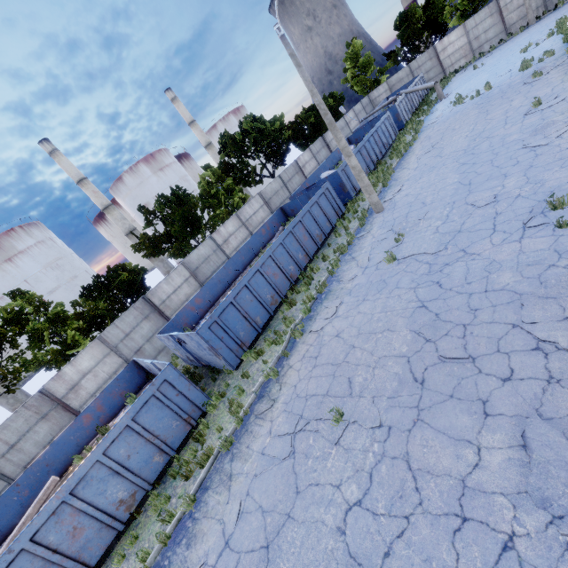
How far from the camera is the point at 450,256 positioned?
27.9 feet

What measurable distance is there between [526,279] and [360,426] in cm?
492

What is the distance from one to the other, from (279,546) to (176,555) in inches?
114

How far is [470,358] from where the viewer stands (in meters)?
5.70

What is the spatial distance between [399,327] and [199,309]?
10337 mm

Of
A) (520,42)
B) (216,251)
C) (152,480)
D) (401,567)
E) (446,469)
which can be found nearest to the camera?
(401,567)

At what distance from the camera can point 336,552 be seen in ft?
15.1

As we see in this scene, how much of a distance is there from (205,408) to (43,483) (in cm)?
633

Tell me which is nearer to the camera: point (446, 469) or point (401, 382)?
point (446, 469)

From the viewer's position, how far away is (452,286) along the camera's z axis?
7523 millimetres

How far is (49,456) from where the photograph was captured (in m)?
10.1

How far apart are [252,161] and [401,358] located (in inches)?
2576

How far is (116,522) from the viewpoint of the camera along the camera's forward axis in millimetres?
7652

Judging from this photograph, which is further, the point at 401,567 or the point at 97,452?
the point at 97,452

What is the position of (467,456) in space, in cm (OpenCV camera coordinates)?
(292, 275, 452)

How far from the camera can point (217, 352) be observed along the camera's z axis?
34.0 feet

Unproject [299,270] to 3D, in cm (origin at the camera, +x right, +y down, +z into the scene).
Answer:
(76, -67, 1391)

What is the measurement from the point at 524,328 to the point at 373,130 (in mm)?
20424

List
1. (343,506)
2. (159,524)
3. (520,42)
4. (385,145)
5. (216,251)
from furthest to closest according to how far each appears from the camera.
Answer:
(520,42) > (385,145) > (216,251) > (159,524) > (343,506)

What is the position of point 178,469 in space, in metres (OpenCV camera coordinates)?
(-2.89, 5.11, 7.81)

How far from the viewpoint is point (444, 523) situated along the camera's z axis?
4.09 meters

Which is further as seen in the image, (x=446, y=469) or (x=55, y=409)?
(x=55, y=409)

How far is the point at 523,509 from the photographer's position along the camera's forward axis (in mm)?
3727
